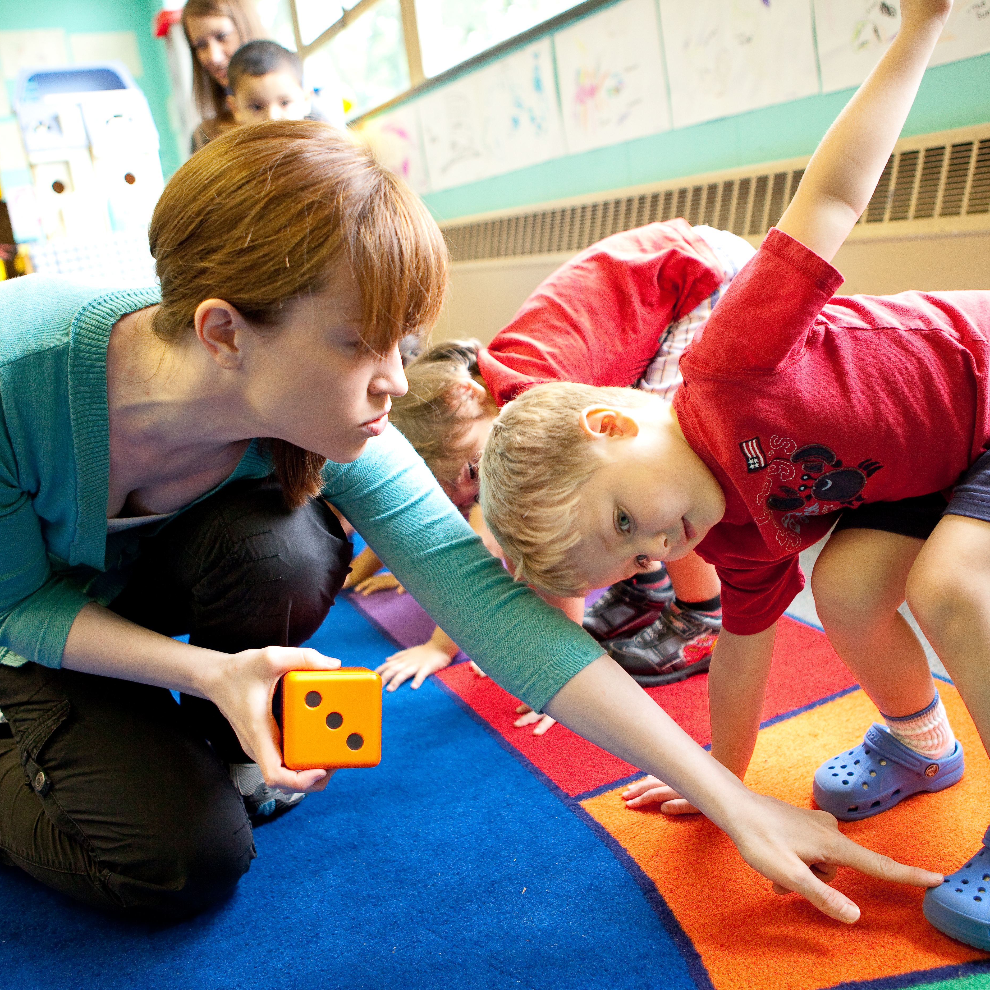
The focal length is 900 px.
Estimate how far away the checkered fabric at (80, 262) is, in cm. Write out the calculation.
Endpoints: (30, 259), (154, 260)
True size: about 30.9 cm
Size in pixels = sqrt((154 - 30)^2 + (260 - 259)^2) = 124 px
Distance = focal length * true size / size in pixels = 900 * 30.9 / 124 = 224.3 cm
